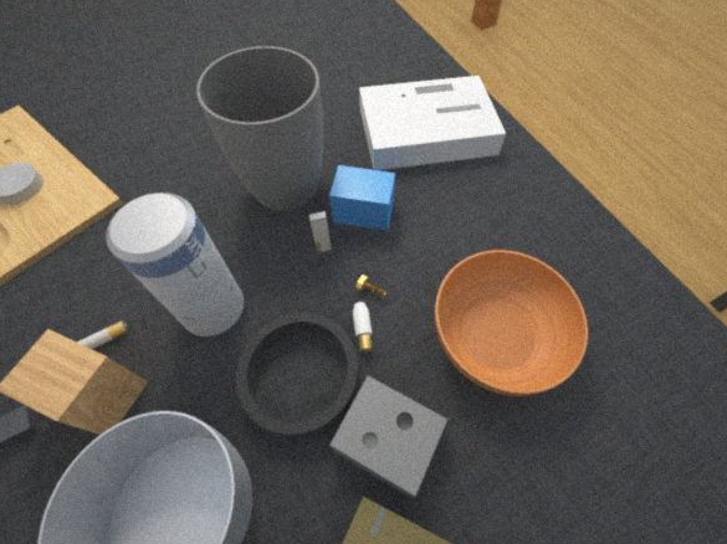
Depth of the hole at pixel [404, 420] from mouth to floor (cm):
1 centimetre
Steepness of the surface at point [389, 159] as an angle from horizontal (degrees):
90°
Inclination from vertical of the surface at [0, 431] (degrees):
90°
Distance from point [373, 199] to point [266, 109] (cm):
14 centimetres
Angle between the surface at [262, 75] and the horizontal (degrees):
88°
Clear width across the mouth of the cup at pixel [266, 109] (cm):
9 centimetres
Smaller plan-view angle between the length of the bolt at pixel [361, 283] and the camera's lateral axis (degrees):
31°
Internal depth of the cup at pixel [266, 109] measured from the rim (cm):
13 centimetres
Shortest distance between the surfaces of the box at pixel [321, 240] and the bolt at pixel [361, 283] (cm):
4 centimetres
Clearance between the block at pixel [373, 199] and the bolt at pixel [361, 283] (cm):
6 centimetres
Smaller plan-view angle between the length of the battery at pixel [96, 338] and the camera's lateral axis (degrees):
31°
